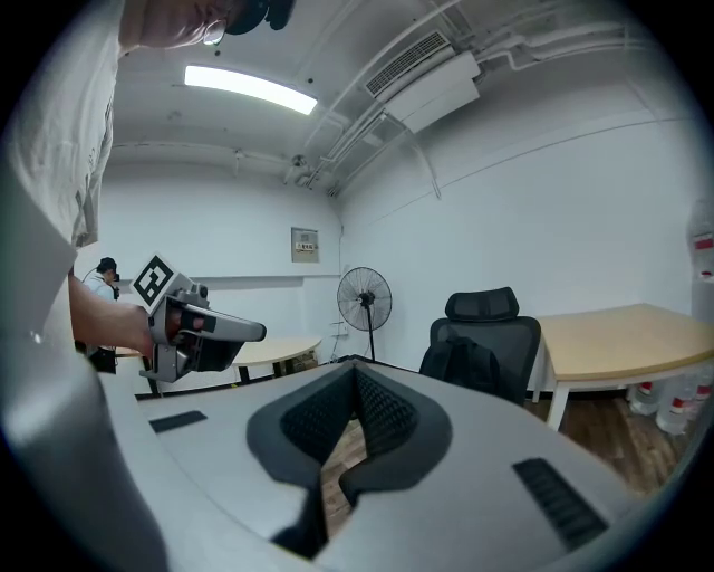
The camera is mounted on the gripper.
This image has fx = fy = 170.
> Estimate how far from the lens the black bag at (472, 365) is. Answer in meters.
0.46 meters.
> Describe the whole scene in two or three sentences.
A gripper with dark textured pads is in the foreground of a white-walled room, with a person's arm and a handheld device bearing a marker at the left. Behind it are a black standing fan, a black office chair, light wood-topped tables and clear plastic bottles at the right edge. Another person in a dark cap stands in the background at the left, and a long bright light and exposed pipes are overhead.
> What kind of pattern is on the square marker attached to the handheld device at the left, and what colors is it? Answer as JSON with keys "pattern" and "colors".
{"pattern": "blocky square fiducial code", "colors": ["black", "white"]}
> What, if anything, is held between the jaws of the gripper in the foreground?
Nothing; the jaws are empty
